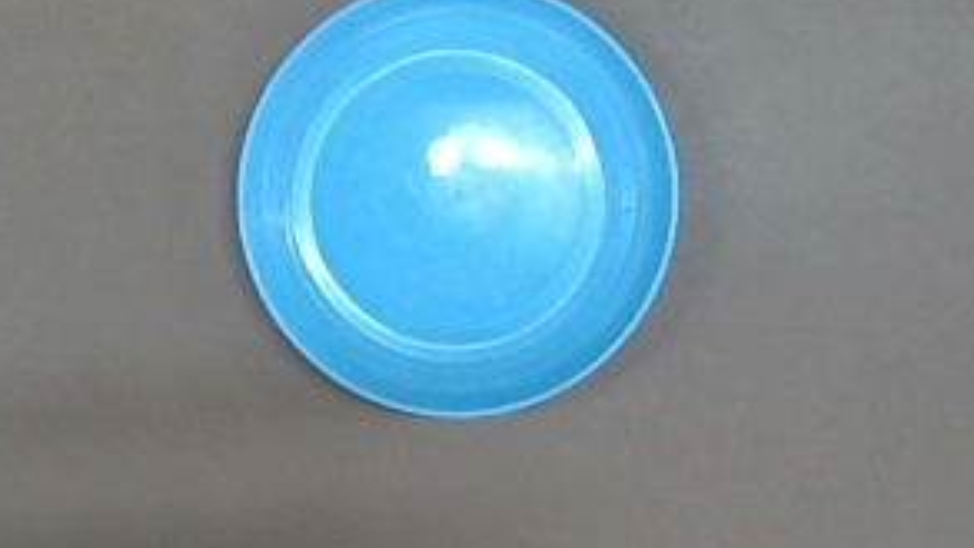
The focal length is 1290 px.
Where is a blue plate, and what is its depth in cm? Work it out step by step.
Position in the image: (460, 164)
Edges: (302, 352), (612, 42)
Size in the image = √((612 − 302)² + (352 − 42)²) = 438 px
Actual size ≈ 19.7 cm
Distance from the camera = focal length × actual size / size in the image = 1290 × 19.7 / 438 = 58.0 cm
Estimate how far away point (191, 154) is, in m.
0.605
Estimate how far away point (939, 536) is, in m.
0.599
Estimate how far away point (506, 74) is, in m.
0.588
